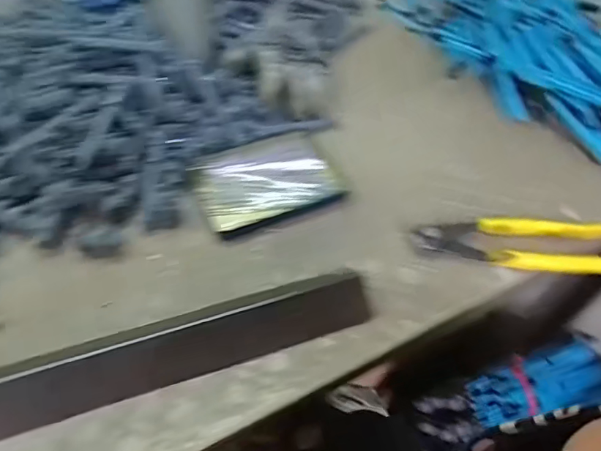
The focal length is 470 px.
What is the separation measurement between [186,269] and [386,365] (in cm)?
66.9

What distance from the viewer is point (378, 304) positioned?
0.361 meters

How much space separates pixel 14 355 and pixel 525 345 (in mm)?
869

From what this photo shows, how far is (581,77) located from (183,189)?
0.427 meters

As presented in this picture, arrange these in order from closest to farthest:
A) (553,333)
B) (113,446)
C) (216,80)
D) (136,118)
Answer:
(113,446), (136,118), (216,80), (553,333)

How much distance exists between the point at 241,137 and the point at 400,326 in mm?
226

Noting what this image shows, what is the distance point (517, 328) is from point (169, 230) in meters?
0.761

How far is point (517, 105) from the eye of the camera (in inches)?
20.76

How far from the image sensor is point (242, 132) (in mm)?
452

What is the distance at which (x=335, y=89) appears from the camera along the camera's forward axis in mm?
517

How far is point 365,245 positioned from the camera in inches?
15.48

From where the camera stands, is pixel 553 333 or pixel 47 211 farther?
pixel 553 333

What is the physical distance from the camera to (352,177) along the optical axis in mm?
440

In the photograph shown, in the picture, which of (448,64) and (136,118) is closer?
(136,118)

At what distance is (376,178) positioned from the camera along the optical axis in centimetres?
44.2

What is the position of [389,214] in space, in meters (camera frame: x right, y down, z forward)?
(0.077, -0.009, 0.416)

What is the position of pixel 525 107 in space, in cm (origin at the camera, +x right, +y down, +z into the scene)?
(23.9, -12.6, 52.3)

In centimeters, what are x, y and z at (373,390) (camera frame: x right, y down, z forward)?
(14.2, 32.4, 94.0)

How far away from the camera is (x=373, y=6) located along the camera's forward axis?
25.96 inches

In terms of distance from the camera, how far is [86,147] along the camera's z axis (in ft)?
1.261

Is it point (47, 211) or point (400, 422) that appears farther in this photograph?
point (400, 422)

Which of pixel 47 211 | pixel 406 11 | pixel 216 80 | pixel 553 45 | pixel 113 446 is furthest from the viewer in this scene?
pixel 406 11

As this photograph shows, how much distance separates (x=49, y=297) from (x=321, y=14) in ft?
1.529
